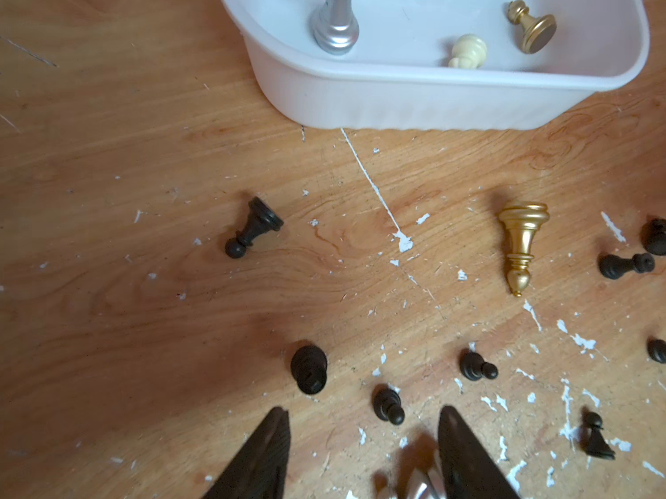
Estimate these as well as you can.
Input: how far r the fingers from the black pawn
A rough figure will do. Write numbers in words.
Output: Seven centimetres
